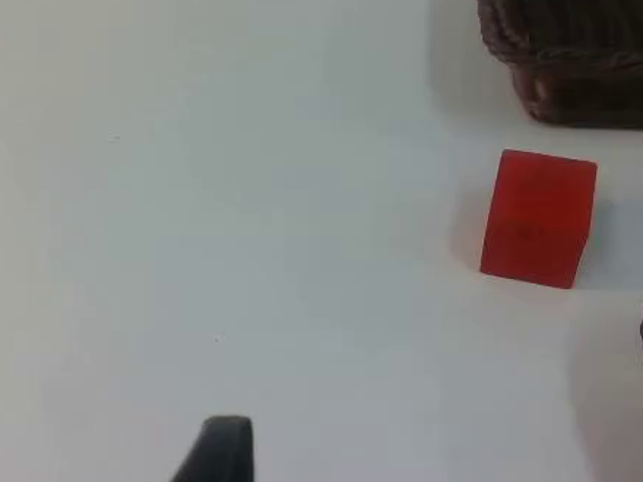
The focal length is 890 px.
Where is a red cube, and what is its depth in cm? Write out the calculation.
Pixel: (538, 218)
Edge pixels: (529, 280), (550, 155)
Apparent size = sqrt((550 - 529)**2 + (280 - 155)**2) = 127 px
True size ~ 6.7 cm
Distance from the camera = focal length * true size / apparent size = 890 * 6.7 / 127 = 47.0 cm
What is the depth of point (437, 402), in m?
0.440
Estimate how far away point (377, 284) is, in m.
0.488
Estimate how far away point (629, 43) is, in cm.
57.4
